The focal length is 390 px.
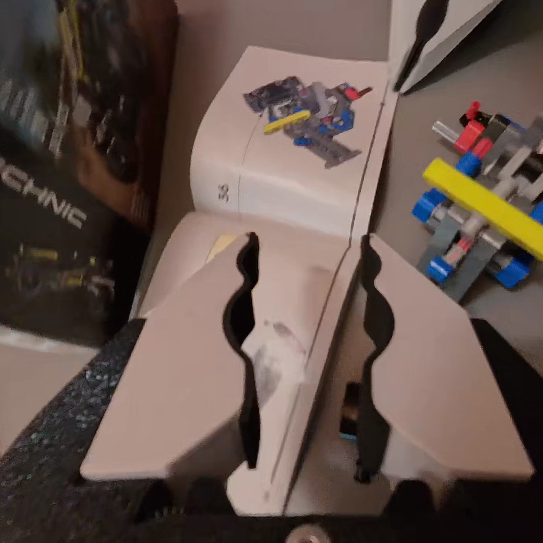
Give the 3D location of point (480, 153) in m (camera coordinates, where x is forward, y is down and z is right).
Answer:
(0.140, -0.044, 0.079)

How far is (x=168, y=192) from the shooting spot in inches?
10.07

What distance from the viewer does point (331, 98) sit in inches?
9.53

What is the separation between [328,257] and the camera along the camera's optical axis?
0.656 feet

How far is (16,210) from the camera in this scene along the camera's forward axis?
0.16 meters

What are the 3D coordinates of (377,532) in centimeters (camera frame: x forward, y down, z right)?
(5.0, 3.4, 1.4)

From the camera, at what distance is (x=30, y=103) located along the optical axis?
0.554 ft

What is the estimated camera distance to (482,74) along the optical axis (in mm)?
222

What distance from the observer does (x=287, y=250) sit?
0.21m

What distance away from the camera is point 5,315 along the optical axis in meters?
0.16

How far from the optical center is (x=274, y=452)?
178mm
